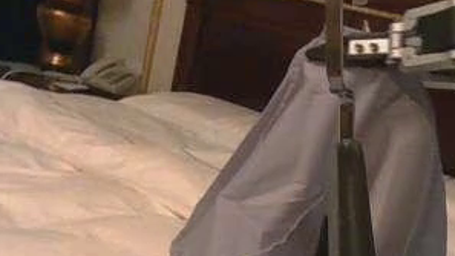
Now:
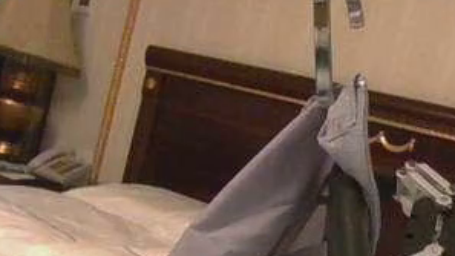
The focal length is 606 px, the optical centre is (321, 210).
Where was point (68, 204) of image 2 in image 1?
[123, 111]
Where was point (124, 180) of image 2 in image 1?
[173, 88]
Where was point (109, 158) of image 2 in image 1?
[157, 67]
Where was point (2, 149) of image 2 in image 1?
[55, 60]
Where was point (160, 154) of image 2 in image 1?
[205, 61]
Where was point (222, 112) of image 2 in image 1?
[267, 18]
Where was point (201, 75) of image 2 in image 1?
out of view
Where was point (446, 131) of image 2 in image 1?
out of view
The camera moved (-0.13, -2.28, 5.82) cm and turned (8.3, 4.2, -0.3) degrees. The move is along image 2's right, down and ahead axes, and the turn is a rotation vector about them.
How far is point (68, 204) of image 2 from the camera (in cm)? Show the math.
In image 1: (123, 111)
Lens distortion: small
Corrected for the turn = (123, 111) rotated by (-8.3, -4.2, 0.3) degrees = (76, 197)
Shift in x = 76 − 68 = 8 px, too small to triangulate
Depth by eye ≈ 163.4 cm
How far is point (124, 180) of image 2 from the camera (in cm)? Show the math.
In image 1: (173, 88)
Lens distortion: small
Corrected for the turn = (173, 88) rotated by (-8.3, -4.2, 0.3) degrees = (129, 175)
Shift in x = 129 − 124 = 5 px, too small to triangulate
Depth by eye ≈ 239.7 cm
